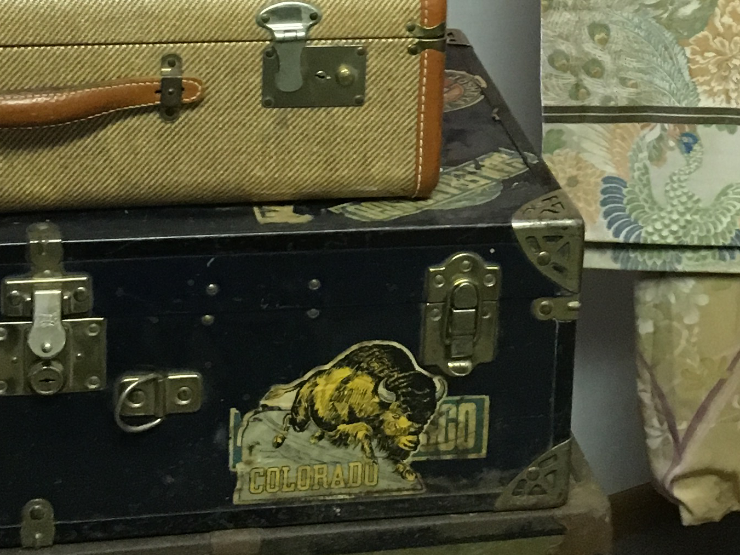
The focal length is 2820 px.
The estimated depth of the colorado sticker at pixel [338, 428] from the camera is 6 ft.
